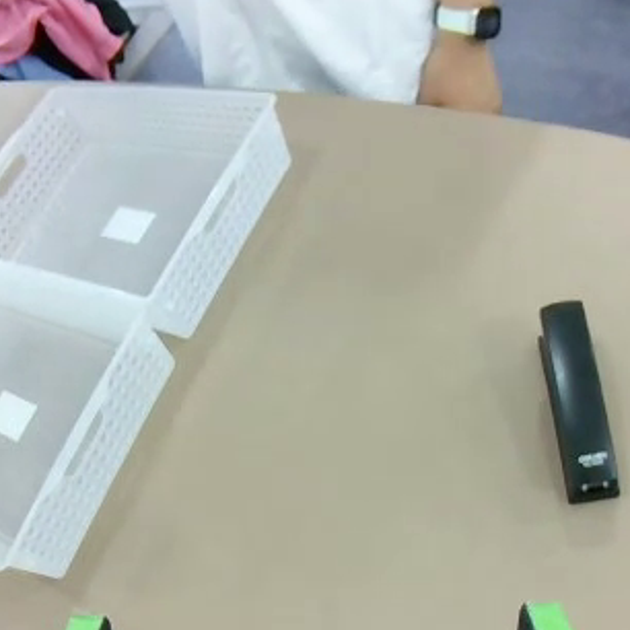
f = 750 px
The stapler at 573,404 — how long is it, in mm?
It's about 119 mm long.
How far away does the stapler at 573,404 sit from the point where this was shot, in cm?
42.1 cm, roughly.
